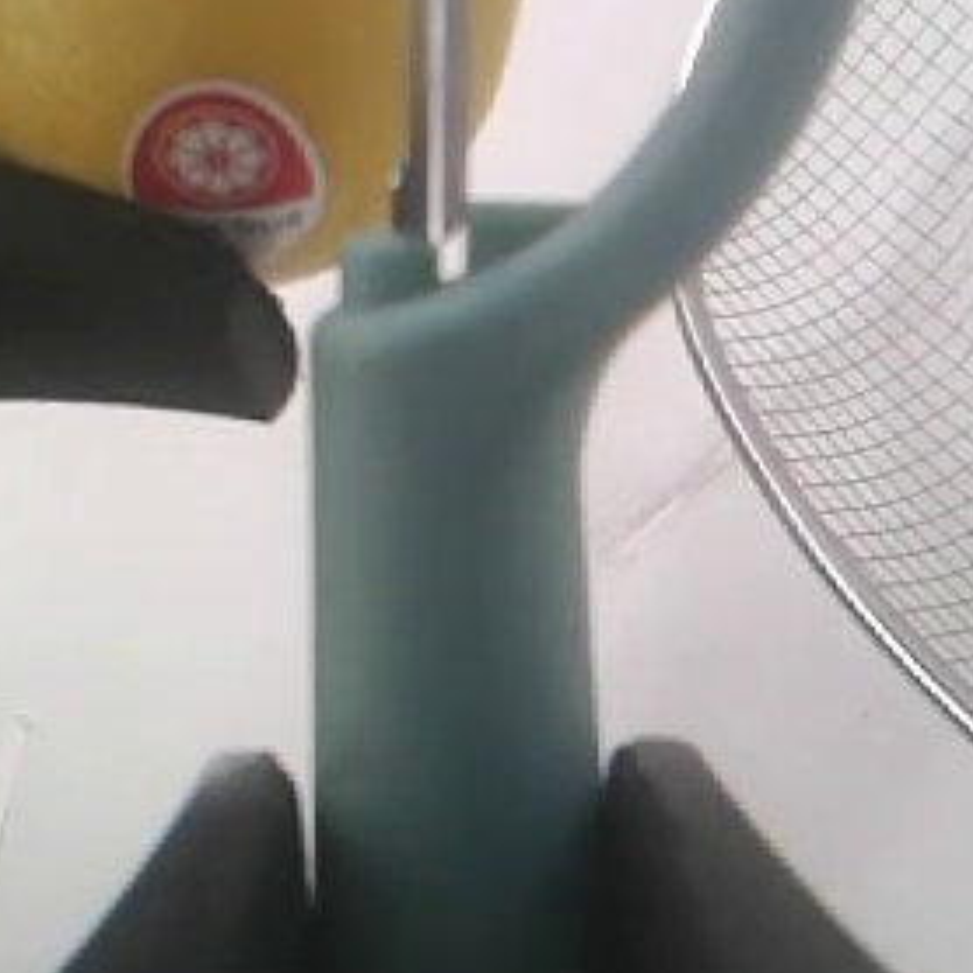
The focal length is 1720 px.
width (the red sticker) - 1.8 centimetres
